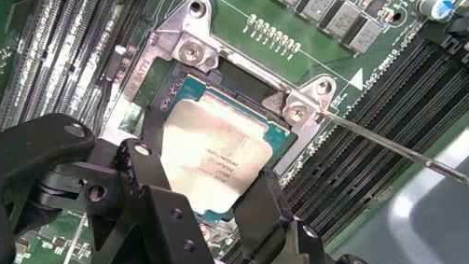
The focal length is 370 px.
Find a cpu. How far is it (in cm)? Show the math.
Position in the image: (213, 154)
Endpoints: (164, 124), (255, 179)
Apparent size = sqrt((255 - 164)^2 + (179 - 124)^2) = 106 px
Actual size ≈ 4.3 cm
Distance = focal length * actual size / apparent size = 370 * 4.3 / 106 = 15.0 cm
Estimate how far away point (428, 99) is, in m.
0.143
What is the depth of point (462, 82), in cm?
13.8
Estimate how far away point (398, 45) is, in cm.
13.4
